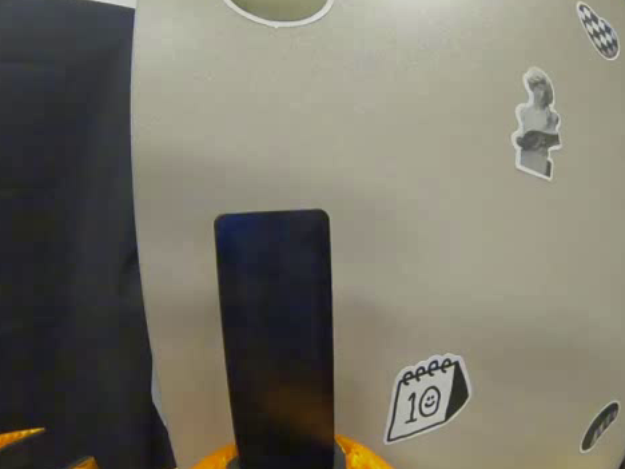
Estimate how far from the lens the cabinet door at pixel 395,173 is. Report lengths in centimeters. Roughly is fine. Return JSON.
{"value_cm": 16}
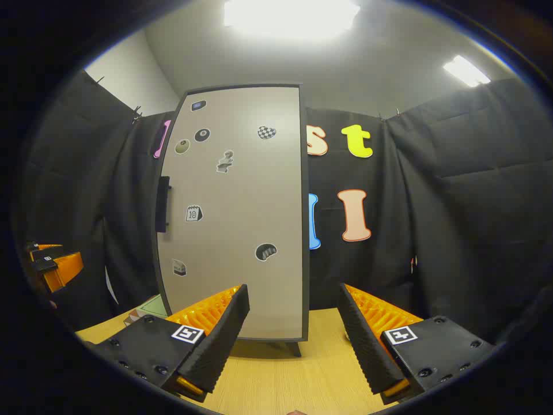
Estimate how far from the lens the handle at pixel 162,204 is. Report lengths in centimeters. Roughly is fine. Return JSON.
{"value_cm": 36}
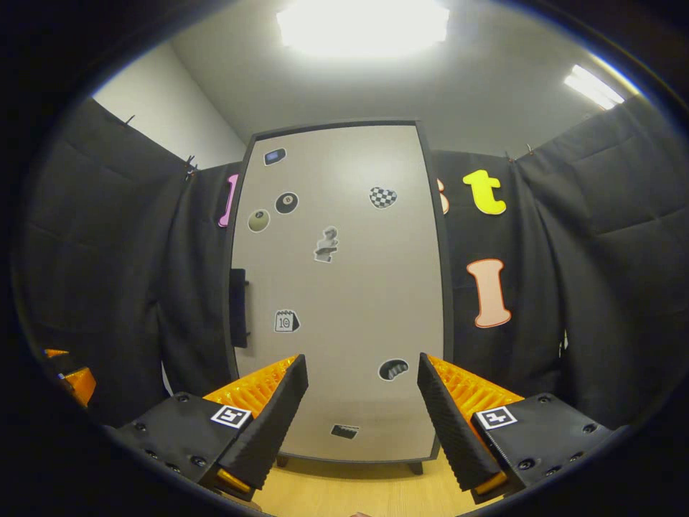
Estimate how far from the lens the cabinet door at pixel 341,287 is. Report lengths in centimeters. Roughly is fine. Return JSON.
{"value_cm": 34}
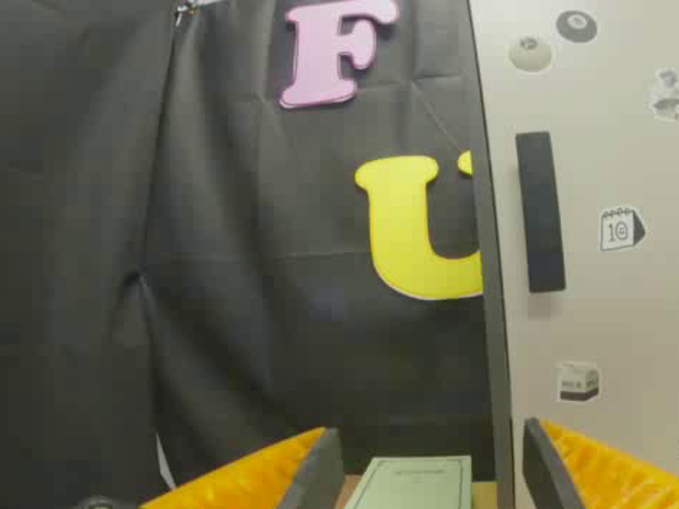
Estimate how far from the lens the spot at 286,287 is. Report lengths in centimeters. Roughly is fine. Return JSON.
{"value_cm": 97}
